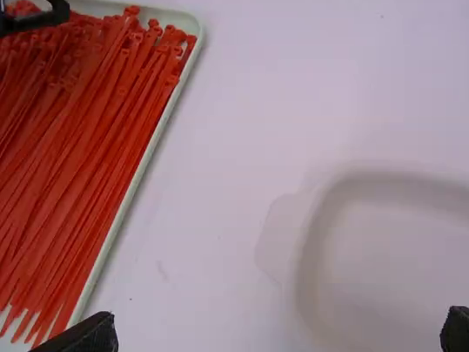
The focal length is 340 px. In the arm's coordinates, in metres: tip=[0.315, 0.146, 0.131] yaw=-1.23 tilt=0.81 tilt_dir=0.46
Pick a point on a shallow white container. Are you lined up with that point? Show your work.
Shallow white container: at (418, 252)
Where the gripper would land if lowered straight down: (308, 327)
Offset right in the image ~ 0.083 m
Offset up in the image ~ 0.052 m
Image right, in the arm's axes = (cos(yaw), sin(yaw)) = (cos(-1.23), sin(-1.23)) = (0.334, -0.942)
Image up, in the arm's axes = (-sin(yaw), cos(yaw)) = (0.942, 0.334)
Move = offset right * image right + offset up * image up = 0.083 * (0.334, -0.942) + 0.052 * (0.942, 0.334) = (0.077, -0.061) m
Target = tip + move = (0.315, 0.146) + (0.077, -0.061) = (0.392, 0.085) m
Length of the move = sqrt(0.077**2 + (-0.061)**2) = 0.098 m
Lined up (within 0.02 m)? 0.098 >= 0.02, so no
